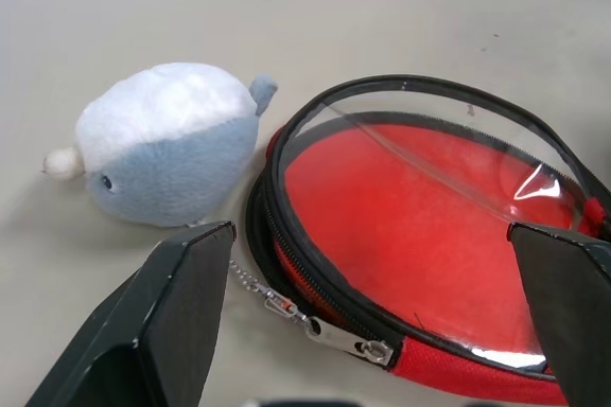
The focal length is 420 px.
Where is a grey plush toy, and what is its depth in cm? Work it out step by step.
Position in the image: (161, 151)
Edges: (112, 215), (207, 65)
Apparent span = √((207 - 112)² + (215 - 65)²) = 178 px
Real span ≈ 7.5 cm
Depth = focal length × real span / apparent span = 420 × 7.5 / 178 = 17.7 cm
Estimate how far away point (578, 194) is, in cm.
21.9
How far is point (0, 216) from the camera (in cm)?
18.0
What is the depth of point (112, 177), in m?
0.16
